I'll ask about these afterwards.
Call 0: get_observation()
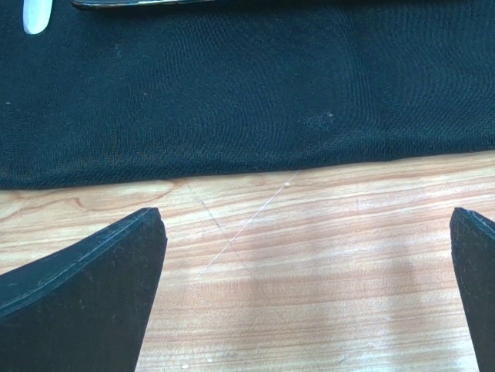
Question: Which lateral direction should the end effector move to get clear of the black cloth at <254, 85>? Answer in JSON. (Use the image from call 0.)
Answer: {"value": "right"}

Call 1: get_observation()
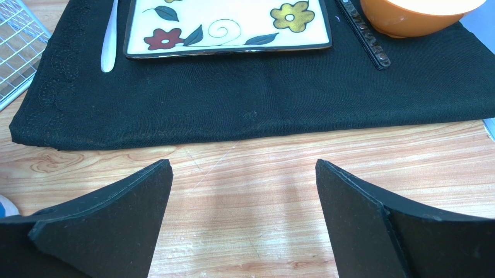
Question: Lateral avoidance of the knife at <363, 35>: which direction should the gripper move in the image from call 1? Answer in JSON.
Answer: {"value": "left"}

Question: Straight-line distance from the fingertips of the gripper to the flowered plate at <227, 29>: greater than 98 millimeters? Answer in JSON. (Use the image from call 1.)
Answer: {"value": true}

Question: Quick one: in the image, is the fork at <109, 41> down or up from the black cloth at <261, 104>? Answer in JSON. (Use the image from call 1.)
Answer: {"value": "up"}

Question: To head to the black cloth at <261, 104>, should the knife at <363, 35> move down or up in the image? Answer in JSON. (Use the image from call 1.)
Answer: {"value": "down"}

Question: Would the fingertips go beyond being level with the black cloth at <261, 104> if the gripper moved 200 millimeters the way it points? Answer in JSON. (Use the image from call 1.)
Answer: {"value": true}

